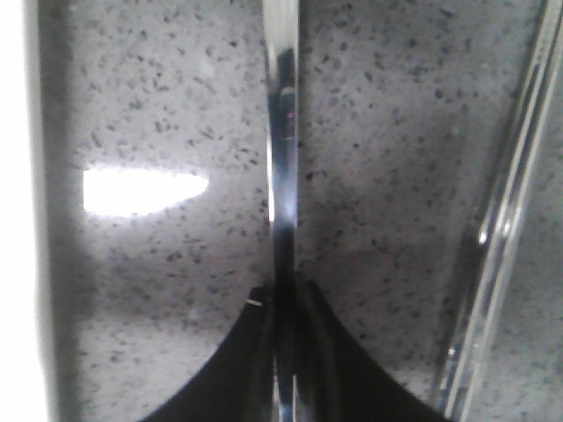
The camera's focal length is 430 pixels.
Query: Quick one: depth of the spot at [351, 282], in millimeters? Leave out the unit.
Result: 125
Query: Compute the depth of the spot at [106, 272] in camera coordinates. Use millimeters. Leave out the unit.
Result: 120
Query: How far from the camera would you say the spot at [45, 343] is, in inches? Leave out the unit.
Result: 4.6
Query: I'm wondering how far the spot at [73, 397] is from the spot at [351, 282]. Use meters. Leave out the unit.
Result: 0.089
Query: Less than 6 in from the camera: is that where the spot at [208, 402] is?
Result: yes
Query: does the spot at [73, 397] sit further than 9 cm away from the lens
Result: yes
